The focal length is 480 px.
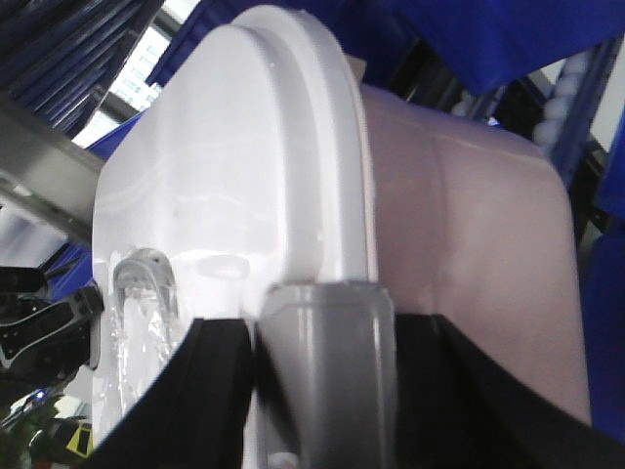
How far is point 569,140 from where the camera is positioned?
503 millimetres

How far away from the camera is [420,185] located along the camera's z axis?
144mm

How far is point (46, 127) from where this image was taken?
474 millimetres

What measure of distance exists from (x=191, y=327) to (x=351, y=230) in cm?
4.0

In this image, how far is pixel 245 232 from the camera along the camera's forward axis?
0.122 meters

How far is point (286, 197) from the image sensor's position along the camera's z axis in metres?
0.113

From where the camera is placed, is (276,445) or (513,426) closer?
(513,426)

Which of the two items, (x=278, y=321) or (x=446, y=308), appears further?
(x=446, y=308)

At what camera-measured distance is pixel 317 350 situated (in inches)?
3.69

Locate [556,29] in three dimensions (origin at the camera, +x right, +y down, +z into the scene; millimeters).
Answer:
(259, -200, 525)

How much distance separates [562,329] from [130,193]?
17.7 cm

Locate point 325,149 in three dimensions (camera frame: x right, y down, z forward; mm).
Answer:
(3, -15, 112)

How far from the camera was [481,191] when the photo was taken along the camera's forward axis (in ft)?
0.520

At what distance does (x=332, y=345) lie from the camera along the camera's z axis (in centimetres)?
9.4

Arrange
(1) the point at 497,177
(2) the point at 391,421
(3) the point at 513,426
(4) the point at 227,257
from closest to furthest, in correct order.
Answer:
(3) the point at 513,426
(2) the point at 391,421
(4) the point at 227,257
(1) the point at 497,177

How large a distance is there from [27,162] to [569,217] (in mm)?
469

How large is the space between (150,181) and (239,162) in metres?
0.075

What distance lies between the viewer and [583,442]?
0.217 feet

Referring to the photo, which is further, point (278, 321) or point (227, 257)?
point (227, 257)

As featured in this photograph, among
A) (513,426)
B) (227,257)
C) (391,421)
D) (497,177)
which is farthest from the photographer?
(497,177)

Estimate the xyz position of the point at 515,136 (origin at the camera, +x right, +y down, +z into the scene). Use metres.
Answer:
(0.077, -0.031, 0.187)

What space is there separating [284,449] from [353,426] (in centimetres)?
2.0

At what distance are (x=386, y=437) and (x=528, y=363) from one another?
84 millimetres
